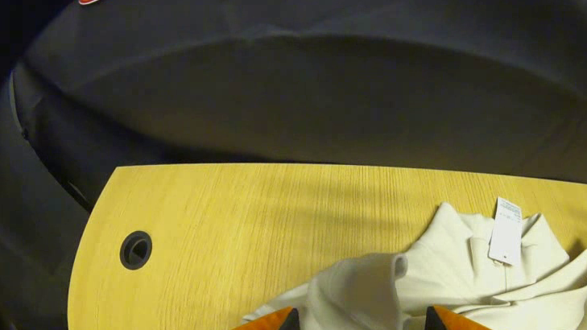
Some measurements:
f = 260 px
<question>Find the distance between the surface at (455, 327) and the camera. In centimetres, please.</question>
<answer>8.1cm</answer>
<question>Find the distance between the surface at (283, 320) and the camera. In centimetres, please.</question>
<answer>12.1cm</answer>
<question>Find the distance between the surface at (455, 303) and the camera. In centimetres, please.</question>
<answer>14.9cm</answer>
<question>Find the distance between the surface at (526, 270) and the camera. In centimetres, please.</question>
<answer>14.5cm</answer>
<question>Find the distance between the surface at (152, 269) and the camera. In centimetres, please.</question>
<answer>21.2cm</answer>
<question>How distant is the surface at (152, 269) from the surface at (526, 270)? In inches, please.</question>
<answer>14.4in</answer>
